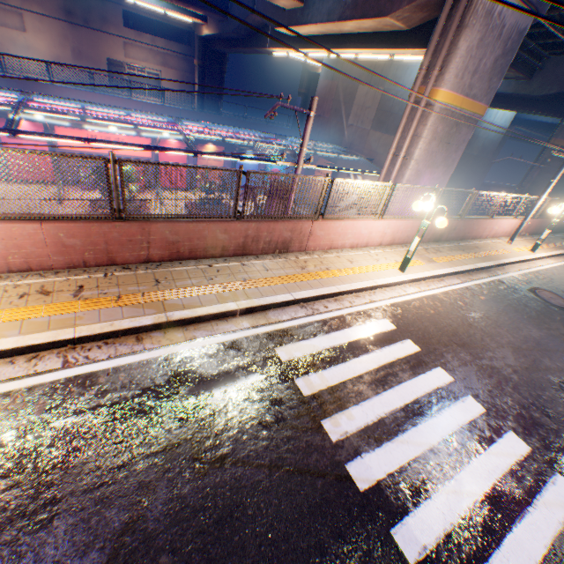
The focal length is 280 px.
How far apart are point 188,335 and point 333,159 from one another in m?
27.5

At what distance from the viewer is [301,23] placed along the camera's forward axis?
579 inches

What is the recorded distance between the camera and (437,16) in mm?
10305

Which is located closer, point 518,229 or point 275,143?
point 518,229

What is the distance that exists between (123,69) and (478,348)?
48.8 m

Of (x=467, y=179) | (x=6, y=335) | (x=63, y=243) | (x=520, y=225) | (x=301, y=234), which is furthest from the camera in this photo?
(x=467, y=179)

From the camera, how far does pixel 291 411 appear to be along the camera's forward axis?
14.3 feet

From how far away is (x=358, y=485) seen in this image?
369 centimetres

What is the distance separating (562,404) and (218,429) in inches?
269

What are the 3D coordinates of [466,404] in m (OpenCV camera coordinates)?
(3.42, 2.26, 5.23)

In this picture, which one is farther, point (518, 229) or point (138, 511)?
point (518, 229)

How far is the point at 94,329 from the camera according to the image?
4629 millimetres

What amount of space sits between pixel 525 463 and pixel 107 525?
586 centimetres

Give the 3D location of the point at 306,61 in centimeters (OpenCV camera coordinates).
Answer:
(278, -2529, 3231)

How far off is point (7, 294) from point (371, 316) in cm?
724

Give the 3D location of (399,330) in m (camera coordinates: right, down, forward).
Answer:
(2.80, 1.14, 6.70)

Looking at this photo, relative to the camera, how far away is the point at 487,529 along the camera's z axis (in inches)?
141

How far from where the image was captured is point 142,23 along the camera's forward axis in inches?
1395

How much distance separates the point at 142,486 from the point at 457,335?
7152 mm

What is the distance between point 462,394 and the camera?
5406mm

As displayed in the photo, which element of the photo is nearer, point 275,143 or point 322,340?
point 322,340

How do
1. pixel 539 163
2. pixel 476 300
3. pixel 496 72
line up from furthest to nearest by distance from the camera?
pixel 539 163, pixel 496 72, pixel 476 300

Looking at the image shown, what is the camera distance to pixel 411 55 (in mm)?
12078
